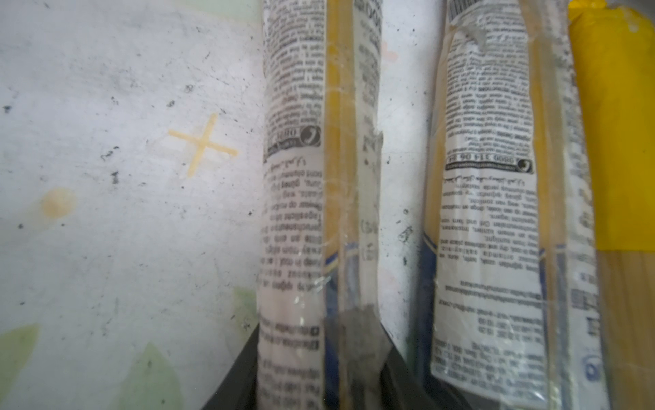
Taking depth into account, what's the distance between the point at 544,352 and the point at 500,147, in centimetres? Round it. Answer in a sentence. A straight line from the point at 544,352 to the point at 500,147 would be 8 centimetres long.
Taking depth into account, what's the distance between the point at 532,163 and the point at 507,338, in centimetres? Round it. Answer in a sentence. A straight line from the point at 532,163 to the point at 507,338 would be 7 centimetres long.
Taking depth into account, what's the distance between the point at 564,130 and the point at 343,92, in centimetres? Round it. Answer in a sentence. A straight line from the point at 564,130 to the point at 343,92 would be 11 centimetres long.
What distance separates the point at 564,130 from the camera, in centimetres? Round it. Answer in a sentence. The point at 564,130 lies at roughly 11 centimetres from the camera.
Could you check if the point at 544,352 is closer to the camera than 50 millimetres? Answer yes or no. No
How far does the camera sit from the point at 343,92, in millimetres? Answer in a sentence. The point at 343,92 has a depth from the camera of 76 millimetres.
